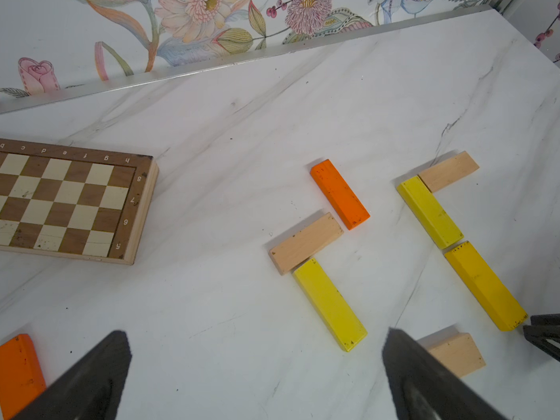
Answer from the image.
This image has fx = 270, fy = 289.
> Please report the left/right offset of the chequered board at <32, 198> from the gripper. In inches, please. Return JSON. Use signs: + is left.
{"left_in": 9.9}
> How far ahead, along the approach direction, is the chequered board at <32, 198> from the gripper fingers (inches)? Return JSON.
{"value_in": 7.9}
